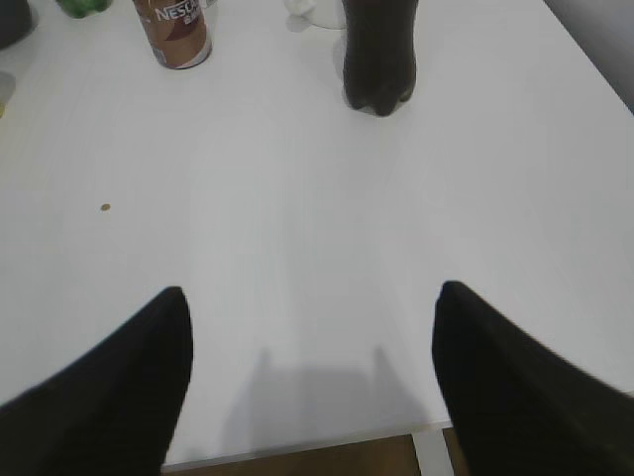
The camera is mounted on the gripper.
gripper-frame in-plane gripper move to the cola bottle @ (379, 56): 0.049 m right, then 0.037 m up
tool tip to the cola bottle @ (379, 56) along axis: 0.248 m
